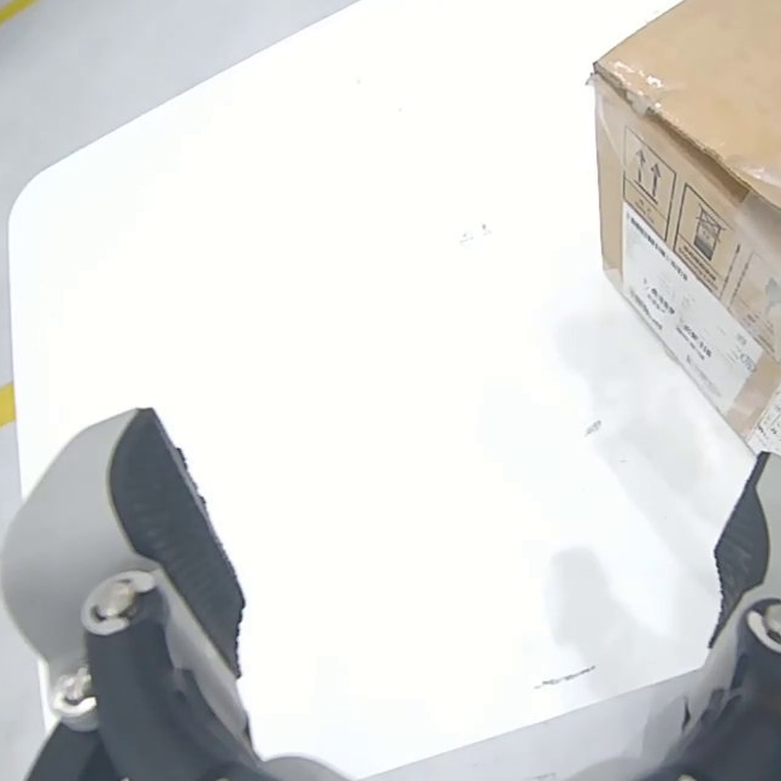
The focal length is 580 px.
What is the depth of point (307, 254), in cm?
44.2
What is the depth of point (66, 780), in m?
0.074
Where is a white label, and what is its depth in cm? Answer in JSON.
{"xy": [705, 338], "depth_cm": 28.7}
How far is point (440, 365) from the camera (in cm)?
39.3
